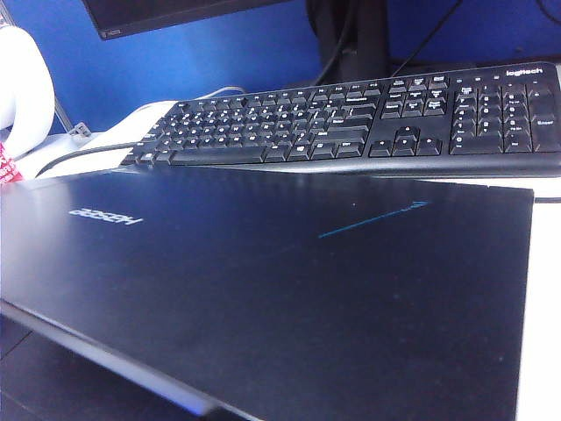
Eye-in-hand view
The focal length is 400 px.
Prompt: Is the black Logitech keyboard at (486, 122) located on the left relative to the gripper in this image?
Response: No

Prompt: What is the forward (approach-axis) distance from the jaw tips to the black Logitech keyboard? Measure in millimetres.
Response: 261

